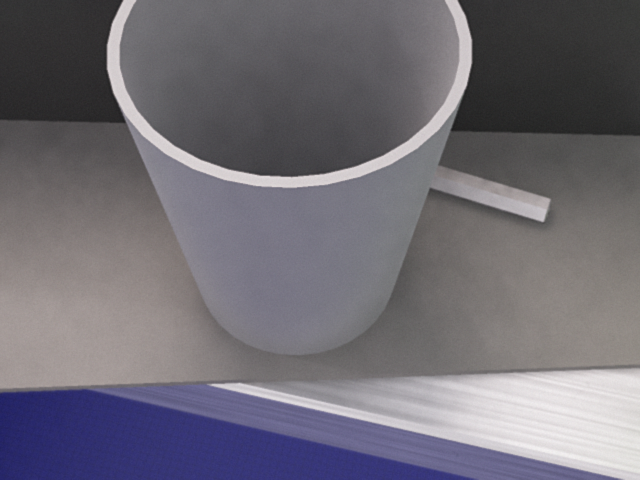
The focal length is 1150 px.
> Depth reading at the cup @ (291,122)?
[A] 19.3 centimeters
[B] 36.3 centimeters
[B]
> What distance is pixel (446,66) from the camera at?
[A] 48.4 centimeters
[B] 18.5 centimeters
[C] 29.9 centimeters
[C]
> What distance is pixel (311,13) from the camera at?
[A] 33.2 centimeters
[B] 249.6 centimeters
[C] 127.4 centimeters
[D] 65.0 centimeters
[A]
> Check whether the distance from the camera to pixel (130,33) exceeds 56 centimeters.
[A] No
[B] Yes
[A]
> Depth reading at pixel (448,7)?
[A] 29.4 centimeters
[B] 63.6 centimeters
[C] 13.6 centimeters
[A]
